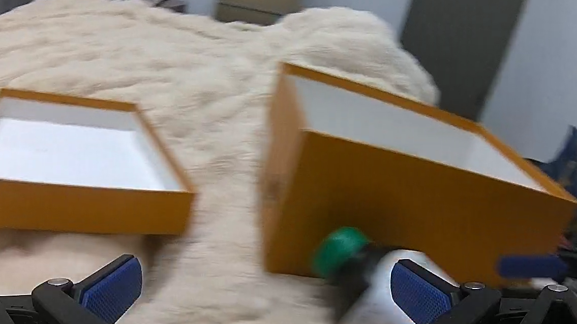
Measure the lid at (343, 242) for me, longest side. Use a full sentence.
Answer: The estimate for the length of the lid at (343, 242) is 0.038 m.
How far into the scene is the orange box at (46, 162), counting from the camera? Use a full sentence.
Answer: Relative to the camera, the orange box at (46, 162) sits at a depth of 0.374 m.
